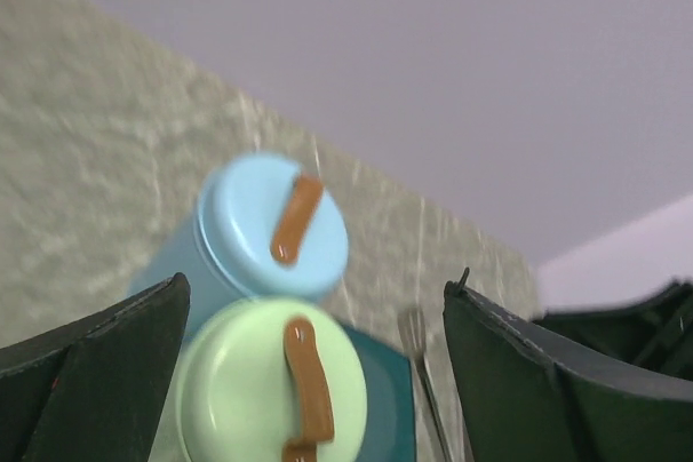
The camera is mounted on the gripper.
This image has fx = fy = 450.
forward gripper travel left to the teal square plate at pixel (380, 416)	7.0 cm
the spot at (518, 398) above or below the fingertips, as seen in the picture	below
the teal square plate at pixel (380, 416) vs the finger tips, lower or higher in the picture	lower
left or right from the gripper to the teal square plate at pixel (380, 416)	right
